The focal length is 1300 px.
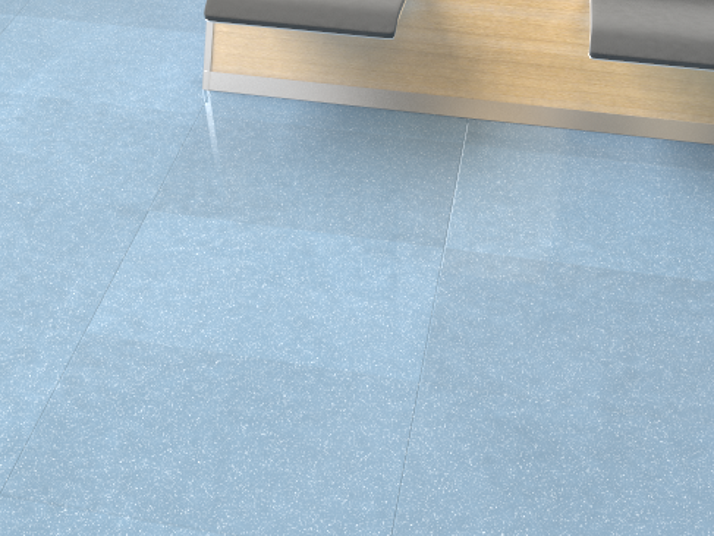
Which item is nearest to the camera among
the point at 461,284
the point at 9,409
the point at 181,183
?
the point at 9,409

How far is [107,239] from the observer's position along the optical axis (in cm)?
312

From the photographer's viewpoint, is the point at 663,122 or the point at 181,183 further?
the point at 663,122

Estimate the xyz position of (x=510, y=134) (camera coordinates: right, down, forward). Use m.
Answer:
(0.42, -0.37, 3.59)

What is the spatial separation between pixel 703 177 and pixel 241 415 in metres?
1.48

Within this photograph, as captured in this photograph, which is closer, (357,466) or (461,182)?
(357,466)

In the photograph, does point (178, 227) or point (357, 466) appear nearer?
point (357, 466)

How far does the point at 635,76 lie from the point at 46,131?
1.61 meters

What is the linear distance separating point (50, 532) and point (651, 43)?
5.96 ft

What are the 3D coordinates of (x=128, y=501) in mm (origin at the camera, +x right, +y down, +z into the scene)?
(-431, 440, 2447)

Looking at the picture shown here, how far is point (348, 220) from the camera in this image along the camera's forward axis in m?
3.22

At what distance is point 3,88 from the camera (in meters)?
3.70

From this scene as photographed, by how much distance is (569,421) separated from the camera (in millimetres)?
2685

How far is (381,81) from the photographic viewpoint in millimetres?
3657

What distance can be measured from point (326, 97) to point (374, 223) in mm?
615

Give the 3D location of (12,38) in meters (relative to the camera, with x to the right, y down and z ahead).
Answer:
(-1.07, -0.71, 3.95)

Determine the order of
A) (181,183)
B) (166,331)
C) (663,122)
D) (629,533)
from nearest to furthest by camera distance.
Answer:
(629,533) < (166,331) < (181,183) < (663,122)

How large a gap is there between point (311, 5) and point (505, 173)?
0.67m

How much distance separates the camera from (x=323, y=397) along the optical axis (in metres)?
2.70

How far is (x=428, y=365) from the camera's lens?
9.19 feet

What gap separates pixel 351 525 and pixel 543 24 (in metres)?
1.68

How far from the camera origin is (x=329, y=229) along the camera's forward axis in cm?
319

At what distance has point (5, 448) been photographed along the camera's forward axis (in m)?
2.54
